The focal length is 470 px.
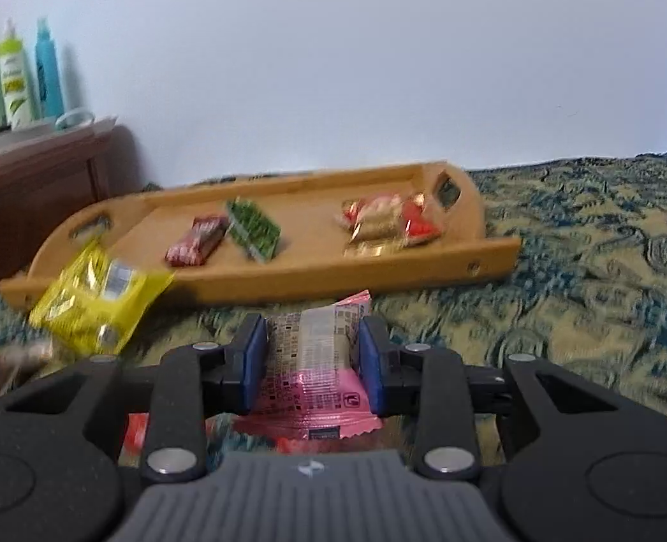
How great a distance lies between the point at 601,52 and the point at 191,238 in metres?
0.621

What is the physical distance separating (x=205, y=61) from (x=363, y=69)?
243mm

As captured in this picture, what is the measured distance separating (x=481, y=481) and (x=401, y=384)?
4.1 centimetres

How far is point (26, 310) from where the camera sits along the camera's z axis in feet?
1.031

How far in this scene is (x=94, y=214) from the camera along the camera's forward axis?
1.407ft

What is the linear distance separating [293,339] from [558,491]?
0.098m

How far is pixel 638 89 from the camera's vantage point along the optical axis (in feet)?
1.899

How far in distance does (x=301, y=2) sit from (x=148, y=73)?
27.2cm

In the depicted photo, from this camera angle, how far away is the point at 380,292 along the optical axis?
0.955 feet

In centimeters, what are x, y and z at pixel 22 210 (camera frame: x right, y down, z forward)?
(-37.5, -6.3, 48.4)

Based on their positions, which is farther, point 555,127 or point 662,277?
point 555,127

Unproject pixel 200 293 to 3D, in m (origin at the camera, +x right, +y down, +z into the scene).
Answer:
(-0.084, 0.015, 0.293)

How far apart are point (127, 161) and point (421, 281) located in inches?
25.00

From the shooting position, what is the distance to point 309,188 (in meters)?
0.509

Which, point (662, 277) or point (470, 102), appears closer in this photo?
point (662, 277)

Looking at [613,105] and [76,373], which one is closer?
[76,373]

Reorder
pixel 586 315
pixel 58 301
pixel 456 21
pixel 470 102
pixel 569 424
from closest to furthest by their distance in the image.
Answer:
pixel 569 424
pixel 586 315
pixel 58 301
pixel 456 21
pixel 470 102

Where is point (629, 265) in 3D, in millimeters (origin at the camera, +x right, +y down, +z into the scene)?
(198, 2, 275)

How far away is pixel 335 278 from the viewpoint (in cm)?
28.6

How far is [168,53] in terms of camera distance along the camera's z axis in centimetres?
65.4

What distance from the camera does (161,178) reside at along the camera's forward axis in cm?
74.4

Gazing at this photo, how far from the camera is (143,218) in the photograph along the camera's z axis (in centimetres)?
49.5

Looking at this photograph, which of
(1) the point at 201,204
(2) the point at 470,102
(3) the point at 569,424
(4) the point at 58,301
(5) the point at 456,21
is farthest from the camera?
(2) the point at 470,102
